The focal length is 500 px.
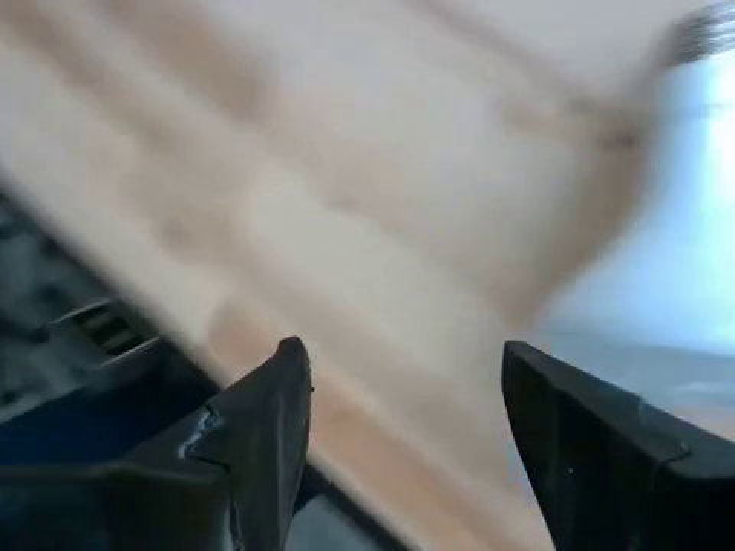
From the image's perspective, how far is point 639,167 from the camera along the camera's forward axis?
0.19m

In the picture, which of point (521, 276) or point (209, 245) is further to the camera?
point (209, 245)

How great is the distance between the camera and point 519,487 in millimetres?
247

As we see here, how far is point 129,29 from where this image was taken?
0.28 metres

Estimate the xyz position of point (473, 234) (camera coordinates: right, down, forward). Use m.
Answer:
(0.048, -0.018, 0.225)

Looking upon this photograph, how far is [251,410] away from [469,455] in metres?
0.21

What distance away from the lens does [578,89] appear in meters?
0.19

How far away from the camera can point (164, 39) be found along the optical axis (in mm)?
271

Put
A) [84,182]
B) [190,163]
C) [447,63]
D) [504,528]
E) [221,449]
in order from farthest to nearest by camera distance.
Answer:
[84,182]
[190,163]
[504,528]
[447,63]
[221,449]

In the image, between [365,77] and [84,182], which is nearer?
[365,77]

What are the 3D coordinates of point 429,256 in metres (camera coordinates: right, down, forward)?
(0.030, -0.009, 0.237)

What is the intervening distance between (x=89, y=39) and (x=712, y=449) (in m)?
0.35

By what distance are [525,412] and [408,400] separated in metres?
0.17

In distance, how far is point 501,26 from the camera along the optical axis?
0.20 meters

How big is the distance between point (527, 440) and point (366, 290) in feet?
0.55

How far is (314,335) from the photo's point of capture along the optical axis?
0.28 metres

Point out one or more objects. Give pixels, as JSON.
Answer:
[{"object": "bulb", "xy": [723, 230]}]

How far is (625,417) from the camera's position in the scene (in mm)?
70
